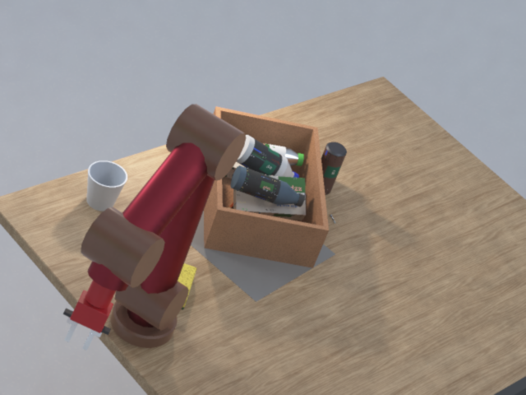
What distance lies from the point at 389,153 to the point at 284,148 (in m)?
0.383

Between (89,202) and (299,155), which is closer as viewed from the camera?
(89,202)

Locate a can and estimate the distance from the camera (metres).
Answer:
(332, 164), 3.330 metres

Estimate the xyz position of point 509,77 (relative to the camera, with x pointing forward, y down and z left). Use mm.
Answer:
(5839, -507, -1047)

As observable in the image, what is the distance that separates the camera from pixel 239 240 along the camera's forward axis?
3119mm

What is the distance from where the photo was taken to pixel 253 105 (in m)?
5.164

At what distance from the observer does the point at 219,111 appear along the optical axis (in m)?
3.333

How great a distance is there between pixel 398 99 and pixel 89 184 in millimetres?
1080

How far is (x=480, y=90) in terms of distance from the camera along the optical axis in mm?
5698

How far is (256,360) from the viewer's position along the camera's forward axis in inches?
114.65

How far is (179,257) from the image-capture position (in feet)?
8.976

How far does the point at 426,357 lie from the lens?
3.065 metres

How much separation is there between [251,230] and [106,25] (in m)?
2.377

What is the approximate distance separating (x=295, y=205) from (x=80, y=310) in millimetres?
815

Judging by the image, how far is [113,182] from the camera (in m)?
3.150

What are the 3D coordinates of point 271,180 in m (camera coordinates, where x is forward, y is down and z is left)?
(3.165, -0.039, -0.020)

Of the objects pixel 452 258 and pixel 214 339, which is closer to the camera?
pixel 214 339

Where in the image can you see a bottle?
(265, 188)

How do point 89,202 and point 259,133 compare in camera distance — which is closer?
point 89,202
